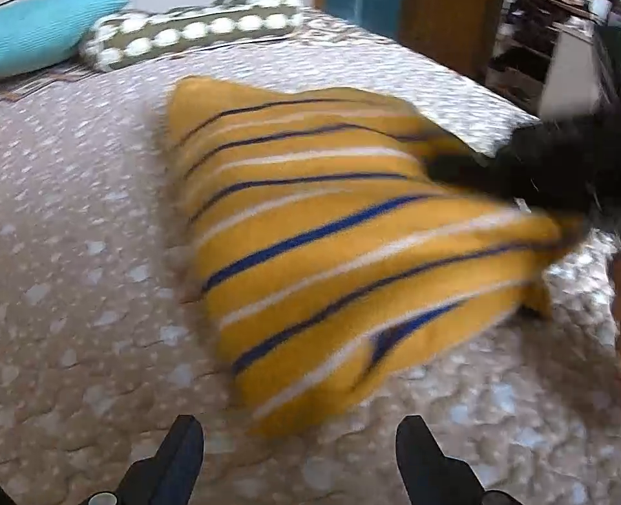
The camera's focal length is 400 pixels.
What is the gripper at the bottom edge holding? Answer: Nothing
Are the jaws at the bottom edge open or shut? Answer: The jaws at the bottom edge are open.
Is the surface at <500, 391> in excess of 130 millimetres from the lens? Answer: yep
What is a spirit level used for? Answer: A spirit level is used to check whether a surface is level or plumb.
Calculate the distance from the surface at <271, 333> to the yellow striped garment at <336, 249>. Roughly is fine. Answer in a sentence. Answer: The actual distance between the surface at <271, 333> and the yellow striped garment at <336, 249> is close to 45 millimetres.
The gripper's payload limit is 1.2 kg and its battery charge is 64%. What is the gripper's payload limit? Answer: The gripper's payload limit is 1.2 kg.
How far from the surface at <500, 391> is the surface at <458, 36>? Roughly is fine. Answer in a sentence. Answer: The surface at <500, 391> lies at a distance from the surface at <458, 36> of about 2897 millimetres.
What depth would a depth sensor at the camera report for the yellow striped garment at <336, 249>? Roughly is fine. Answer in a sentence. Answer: The yellow striped garment at <336, 249> lies at roughly 169 millimetres from the camera.
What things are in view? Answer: Yellow striped garment, dotted pillow, teal pillow, patterned bedspread
